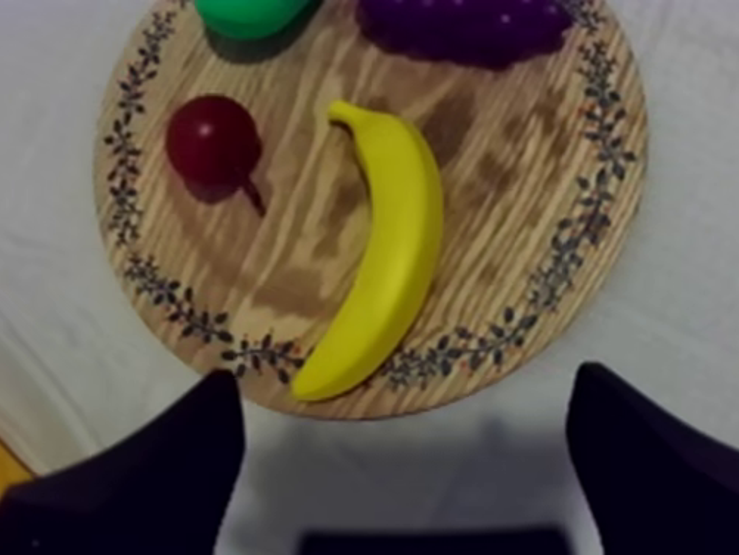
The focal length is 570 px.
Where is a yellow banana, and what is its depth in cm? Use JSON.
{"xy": [390, 251], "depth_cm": 26.7}
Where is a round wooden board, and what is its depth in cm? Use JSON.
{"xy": [522, 194], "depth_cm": 29.9}
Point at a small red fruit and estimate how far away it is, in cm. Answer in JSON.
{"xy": [211, 140], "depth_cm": 28.5}
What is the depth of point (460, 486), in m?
0.285
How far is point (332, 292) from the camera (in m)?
0.307
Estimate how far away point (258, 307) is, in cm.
30.7
